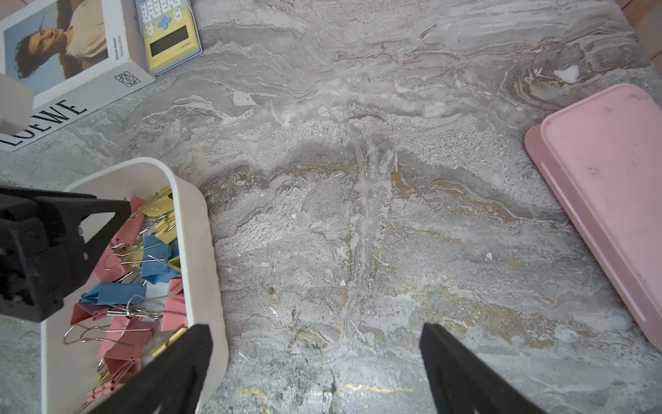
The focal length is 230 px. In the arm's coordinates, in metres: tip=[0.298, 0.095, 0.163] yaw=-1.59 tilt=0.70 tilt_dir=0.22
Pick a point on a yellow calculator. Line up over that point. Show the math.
Yellow calculator: pixel (169, 35)
Spot straight below the gripper: (348, 288)
Error right in the image: about -0.243 m
Error up in the image: about 0.316 m
Image right, in the arm's axes = (cos(yaw), sin(yaw)) = (cos(-1.59), sin(-1.59)) = (-0.019, -1.000)
Image up, in the arm's axes = (-sin(yaw), cos(yaw)) = (1.000, -0.019)
Move = error right * image right + error up * image up = -0.243 * (-0.019, -1.000) + 0.316 * (1.000, -0.019) = (0.321, 0.237) m
Target = tip + move = (0.298, 0.095) + (0.321, 0.237) = (0.619, 0.332) m
Length of the move = sqrt(0.321^2 + 0.237^2) = 0.399 m
Lined up to begin with (within 0.02 m)? 0.399 >= 0.02, so no
